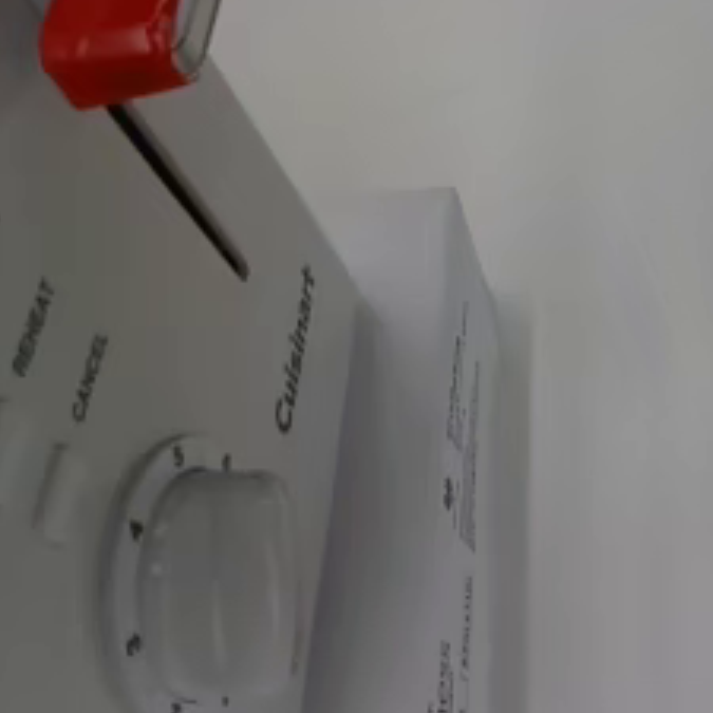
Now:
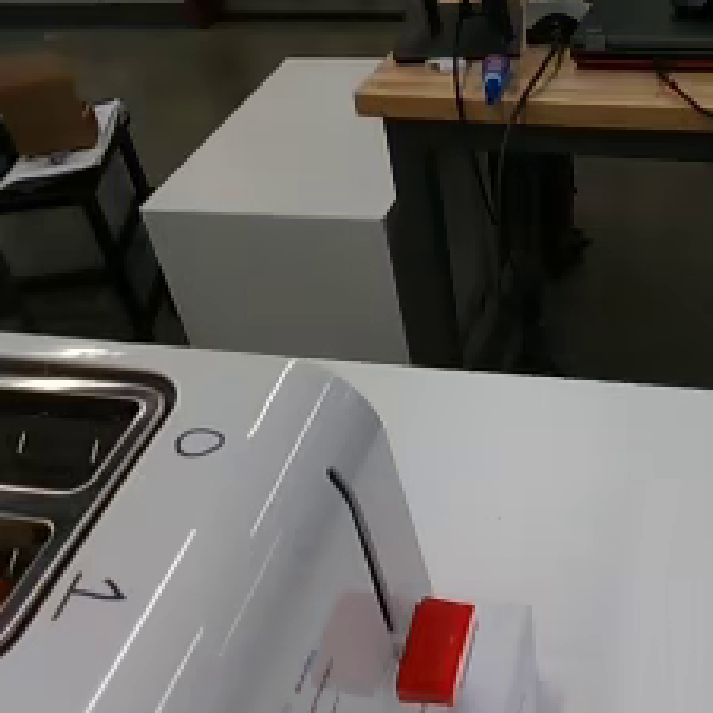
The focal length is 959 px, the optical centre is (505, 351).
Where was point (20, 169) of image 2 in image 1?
out of view
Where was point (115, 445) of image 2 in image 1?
out of view
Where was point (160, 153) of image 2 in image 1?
out of view
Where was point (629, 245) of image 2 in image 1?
out of view
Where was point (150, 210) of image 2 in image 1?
out of view
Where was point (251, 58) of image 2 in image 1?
out of view
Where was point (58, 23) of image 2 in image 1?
out of view
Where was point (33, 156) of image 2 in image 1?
out of view
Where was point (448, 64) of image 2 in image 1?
out of view
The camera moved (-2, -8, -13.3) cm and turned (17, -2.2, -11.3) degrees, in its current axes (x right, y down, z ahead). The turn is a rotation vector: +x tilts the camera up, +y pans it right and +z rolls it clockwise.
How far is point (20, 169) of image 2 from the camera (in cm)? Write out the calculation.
In image 1: out of view, so can't triangulate
Estimated depth ≈ 190.2 cm
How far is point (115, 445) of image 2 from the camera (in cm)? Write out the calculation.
In image 1: out of view, so can't triangulate
Estimated depth ≈ 26.9 cm
